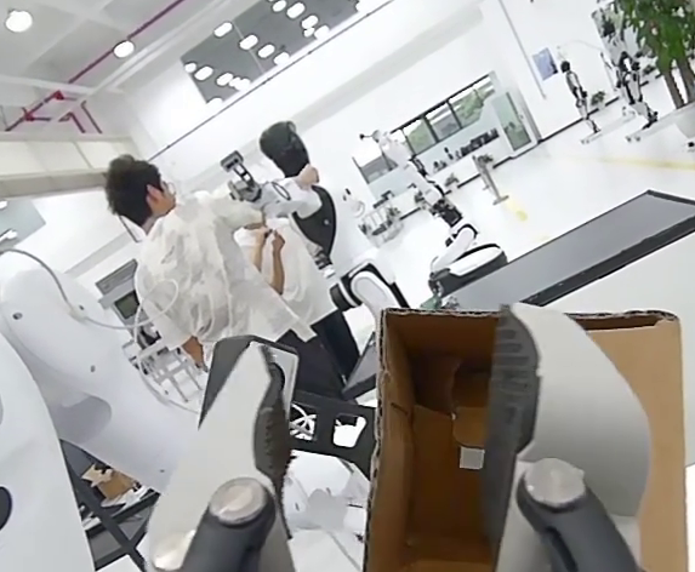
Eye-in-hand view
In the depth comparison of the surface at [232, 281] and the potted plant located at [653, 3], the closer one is the surface at [232, 281].
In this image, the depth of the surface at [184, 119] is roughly 691.9 cm.
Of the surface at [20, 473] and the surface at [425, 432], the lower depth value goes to the surface at [425, 432].
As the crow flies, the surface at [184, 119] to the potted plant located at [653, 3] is 481.2 cm.
